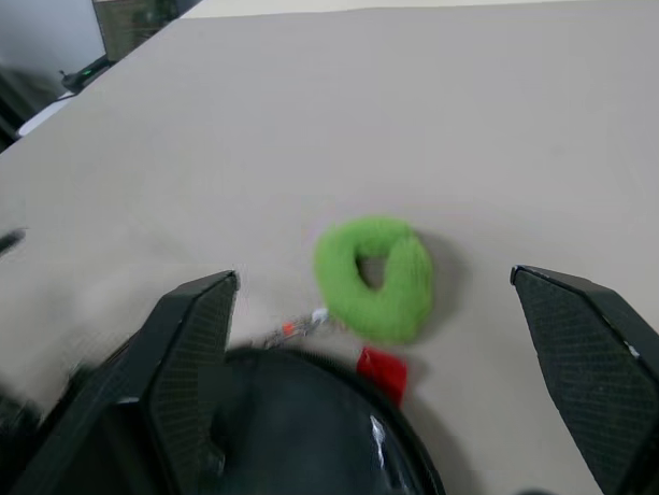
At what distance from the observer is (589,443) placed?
7.5 centimetres

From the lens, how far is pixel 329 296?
0.687 feet

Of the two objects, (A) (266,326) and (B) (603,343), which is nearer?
(B) (603,343)

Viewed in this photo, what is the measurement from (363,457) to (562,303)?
111mm

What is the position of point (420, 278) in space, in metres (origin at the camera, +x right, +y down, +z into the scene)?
(0.042, 0.014, 0.195)

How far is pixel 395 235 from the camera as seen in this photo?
21.4 cm

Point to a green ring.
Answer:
(377, 272)

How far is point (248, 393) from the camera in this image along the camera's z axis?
0.651 feet

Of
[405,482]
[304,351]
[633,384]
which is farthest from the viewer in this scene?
[304,351]

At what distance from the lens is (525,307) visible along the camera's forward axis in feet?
0.34

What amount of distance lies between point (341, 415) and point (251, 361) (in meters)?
0.05

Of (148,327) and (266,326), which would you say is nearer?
(148,327)

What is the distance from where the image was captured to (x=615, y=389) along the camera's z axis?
0.226 ft

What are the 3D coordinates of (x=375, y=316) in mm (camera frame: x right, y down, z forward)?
(21, 32, 194)

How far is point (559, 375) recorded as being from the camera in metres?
0.09

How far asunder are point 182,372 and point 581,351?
7.2 cm

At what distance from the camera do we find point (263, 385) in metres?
0.20
